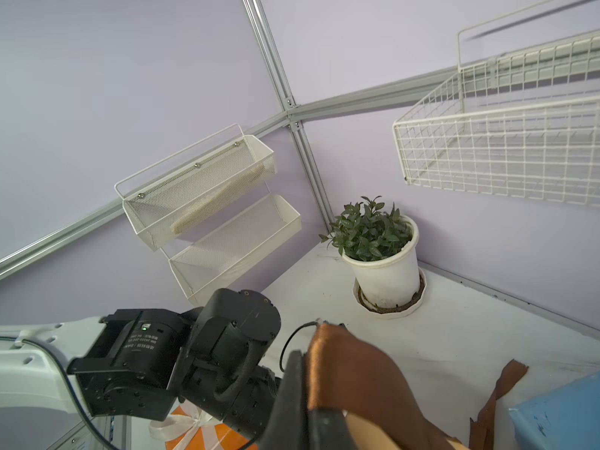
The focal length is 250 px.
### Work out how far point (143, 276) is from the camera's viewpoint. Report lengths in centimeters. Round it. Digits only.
63

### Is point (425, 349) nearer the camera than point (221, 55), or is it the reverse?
point (425, 349)

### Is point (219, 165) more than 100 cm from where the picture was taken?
no

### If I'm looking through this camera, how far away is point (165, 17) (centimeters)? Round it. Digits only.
55

